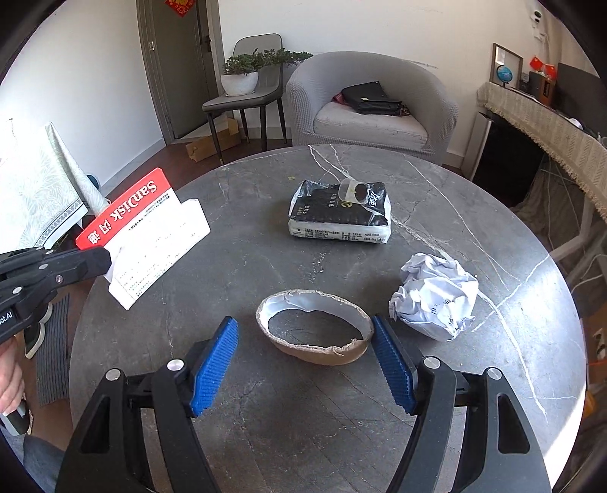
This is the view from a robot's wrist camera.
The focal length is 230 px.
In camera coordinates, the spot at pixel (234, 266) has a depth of 164 mm.
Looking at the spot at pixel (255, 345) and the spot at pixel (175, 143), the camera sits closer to the spot at pixel (255, 345).
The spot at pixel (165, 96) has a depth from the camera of 1536 mm.
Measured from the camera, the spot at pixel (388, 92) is 970 mm away.
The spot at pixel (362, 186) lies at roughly 175 mm from the camera.
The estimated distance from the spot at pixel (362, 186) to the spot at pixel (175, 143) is 2349 mm.
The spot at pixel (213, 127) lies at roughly 1154 mm from the camera.
